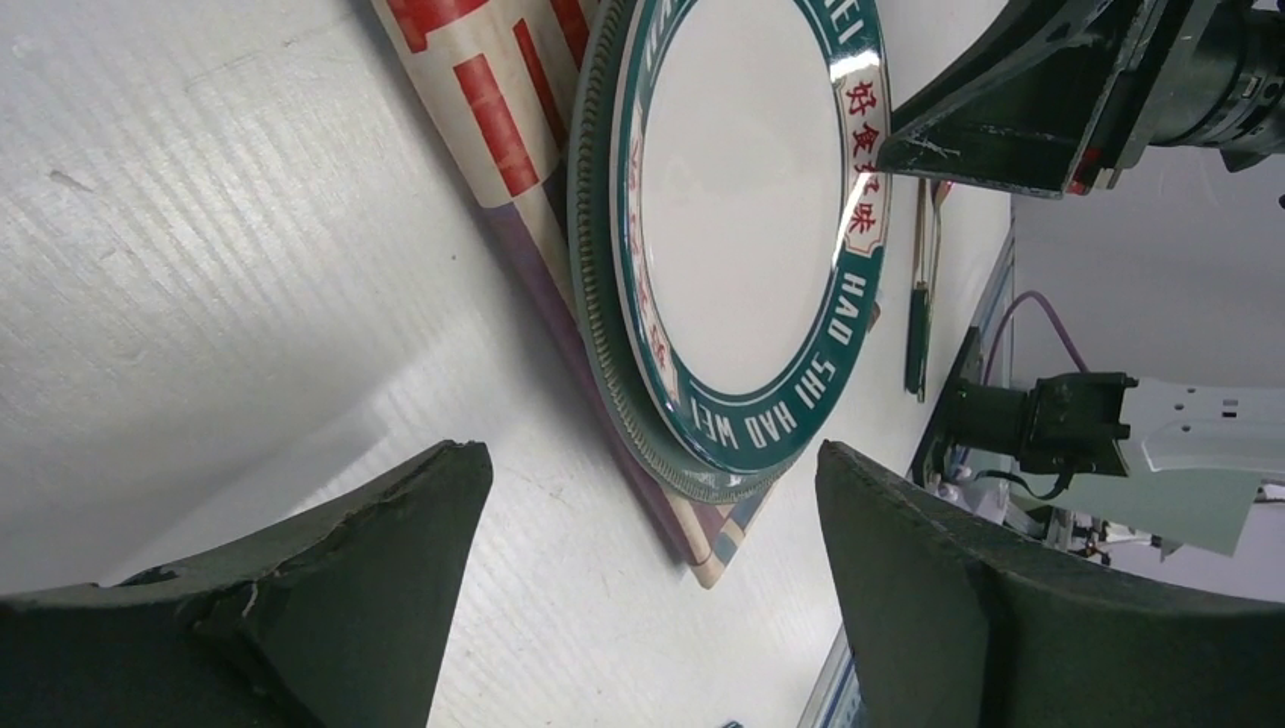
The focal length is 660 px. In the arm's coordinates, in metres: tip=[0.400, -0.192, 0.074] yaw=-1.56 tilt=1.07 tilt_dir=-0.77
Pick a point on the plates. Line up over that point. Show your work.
Plates: at (743, 196)
Spot straight below the gripper: (483, 406)
Error right in the picture ≈ 0.107 m
Error up in the picture ≈ 0.060 m
Picture right, in the arm's axes = (cos(yaw), sin(yaw)) = (cos(-1.56), sin(-1.56)) = (0.011, -1.000)
Picture up, in the arm's axes = (-sin(yaw), cos(yaw)) = (1.000, 0.011)
Move = error right * picture right + error up * picture up = 0.107 * (0.011, -1.000) + 0.060 * (1.000, 0.011) = (0.061, -0.106) m
New position = tip + move = (0.400, -0.192) + (0.061, -0.106) = (0.461, -0.298) m
Length of the move = sqrt(0.061^2 + (-0.106)^2) = 0.122 m
Lined up before the move (within 0.02 m)? 0.122 >= 0.02, so no
